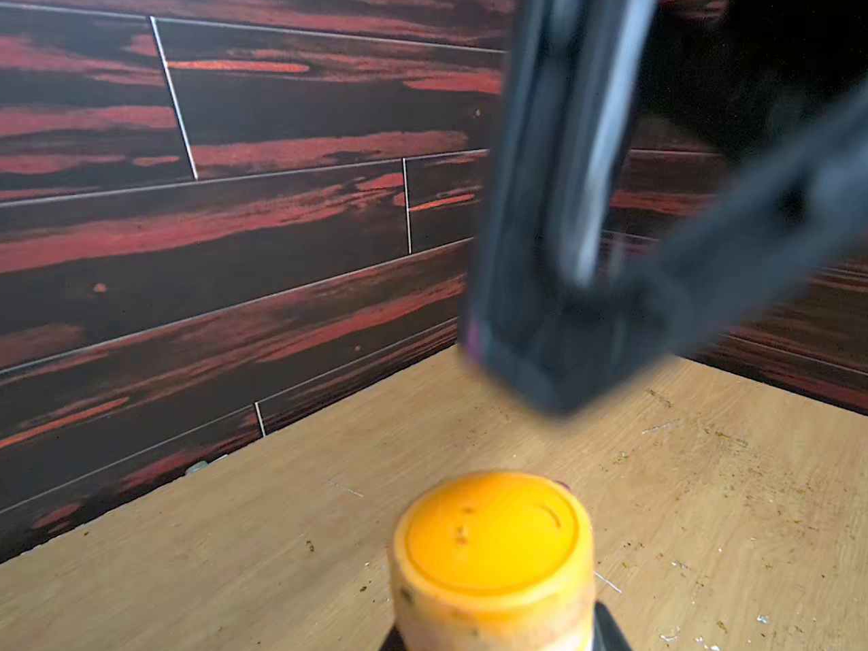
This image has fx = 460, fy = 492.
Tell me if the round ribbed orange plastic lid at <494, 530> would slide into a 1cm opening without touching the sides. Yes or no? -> No
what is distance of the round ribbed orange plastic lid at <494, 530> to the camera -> Around 7.1cm
